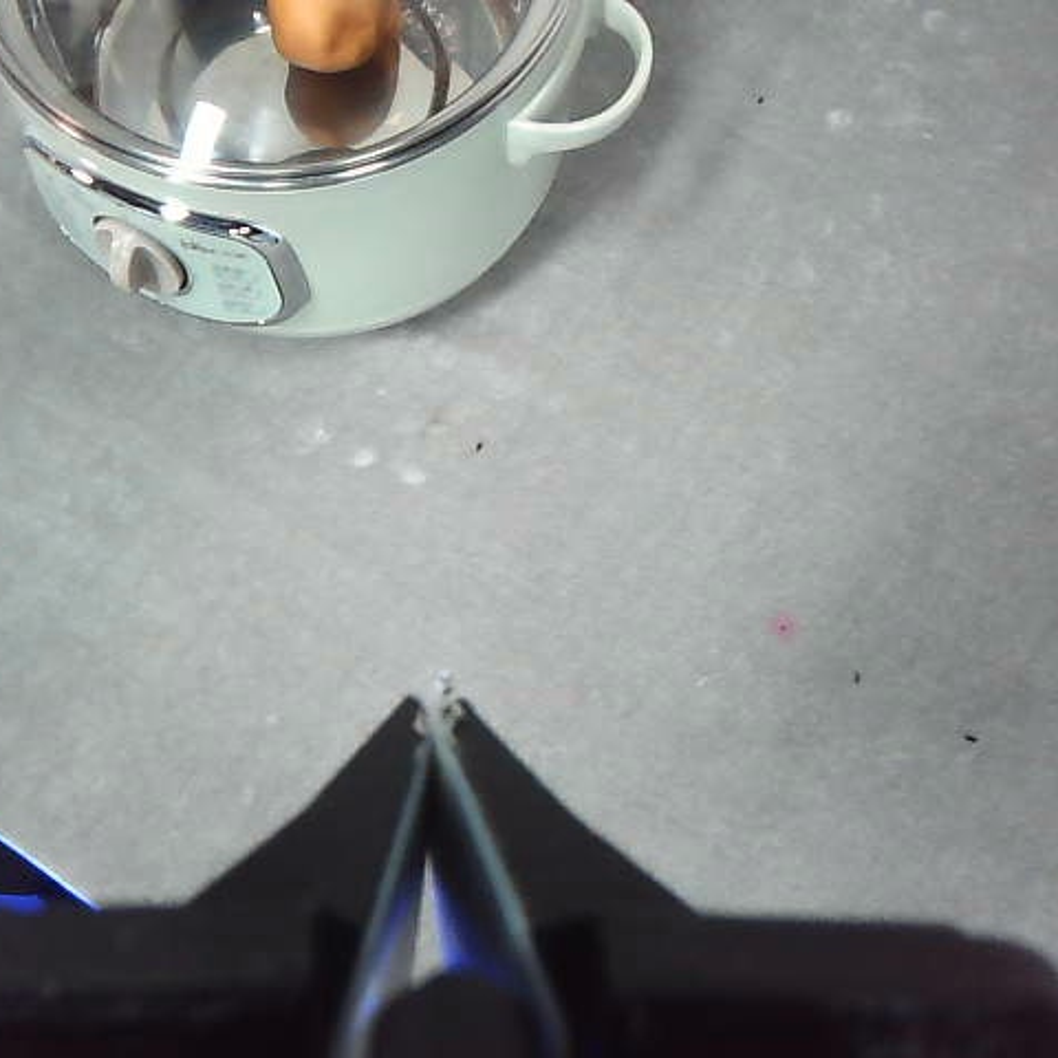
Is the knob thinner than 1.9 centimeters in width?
no
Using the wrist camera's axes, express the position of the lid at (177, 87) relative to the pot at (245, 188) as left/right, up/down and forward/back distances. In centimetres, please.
left 5.7 centimeters, up 9.0 centimeters and forward 12.5 centimeters
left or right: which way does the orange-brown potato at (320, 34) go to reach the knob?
left
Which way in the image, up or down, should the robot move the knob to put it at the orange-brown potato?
up
